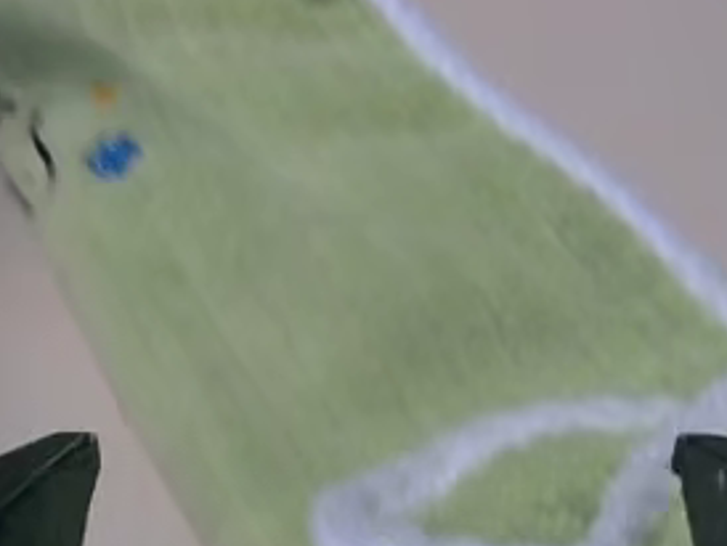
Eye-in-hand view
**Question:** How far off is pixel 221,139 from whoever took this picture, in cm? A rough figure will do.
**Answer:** 25 cm

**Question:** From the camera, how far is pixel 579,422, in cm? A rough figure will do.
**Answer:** 19 cm

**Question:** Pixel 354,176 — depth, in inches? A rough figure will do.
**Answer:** 10 in

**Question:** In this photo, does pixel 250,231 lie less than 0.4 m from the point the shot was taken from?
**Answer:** yes

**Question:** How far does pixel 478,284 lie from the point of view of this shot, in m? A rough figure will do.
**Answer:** 0.22 m

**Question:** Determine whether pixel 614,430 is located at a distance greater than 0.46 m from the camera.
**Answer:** no

